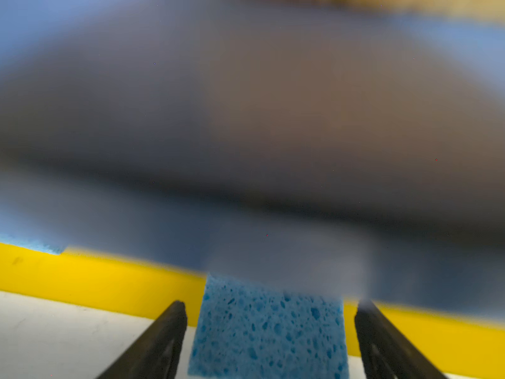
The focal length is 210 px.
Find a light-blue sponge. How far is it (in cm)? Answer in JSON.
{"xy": [267, 333], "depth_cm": 10.3}
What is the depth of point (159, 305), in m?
0.12
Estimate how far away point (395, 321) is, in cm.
12.3
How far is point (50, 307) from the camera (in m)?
0.12
